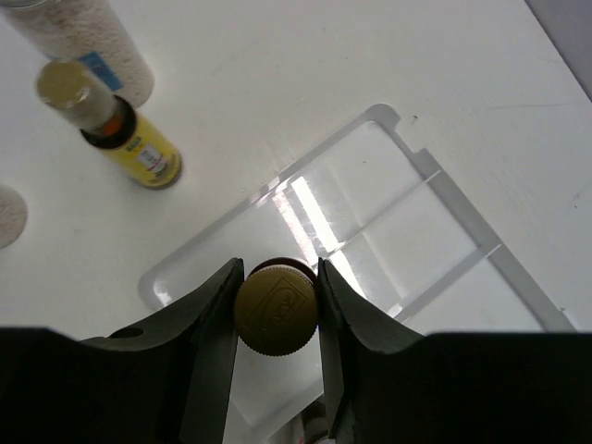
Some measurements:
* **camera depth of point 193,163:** 33 centimeters
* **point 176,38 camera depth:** 35 centimeters
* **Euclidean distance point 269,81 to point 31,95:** 22 centimeters
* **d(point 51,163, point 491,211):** 41 centimeters
